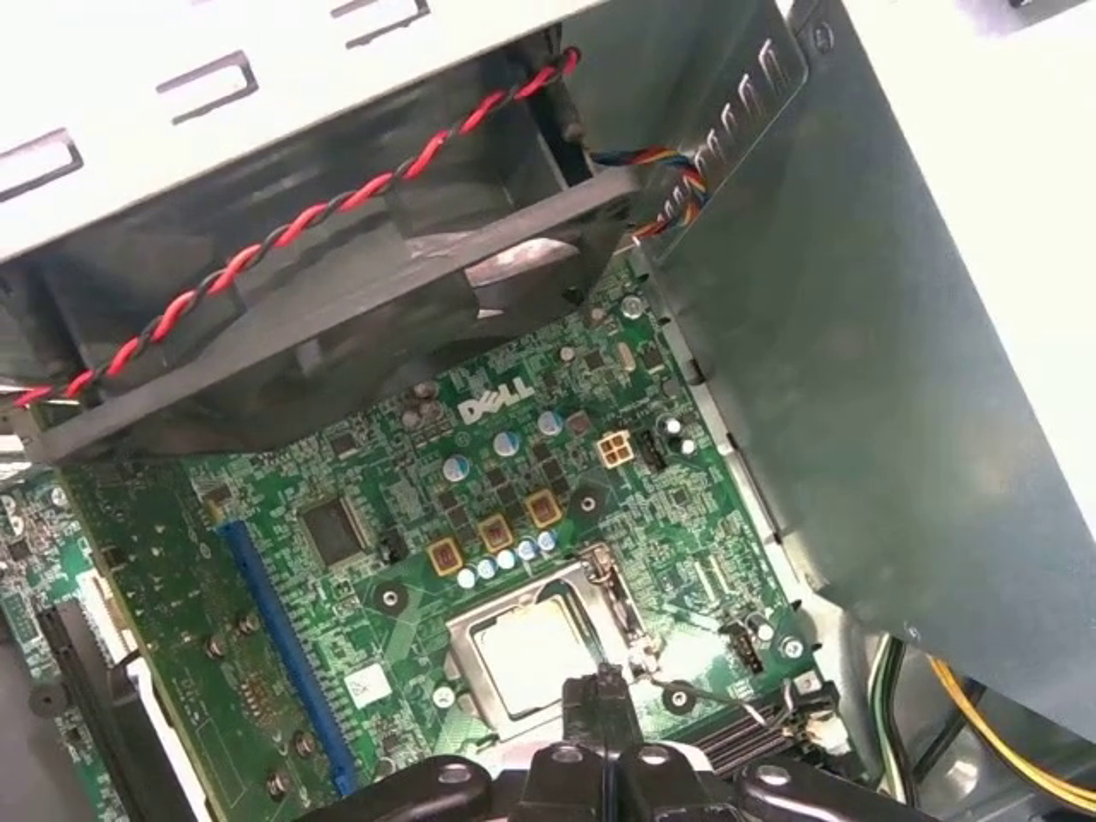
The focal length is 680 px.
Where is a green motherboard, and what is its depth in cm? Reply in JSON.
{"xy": [526, 521], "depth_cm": 23.4}
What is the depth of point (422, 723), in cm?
23.2
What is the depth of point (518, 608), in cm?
22.9
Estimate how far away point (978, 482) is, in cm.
11.8
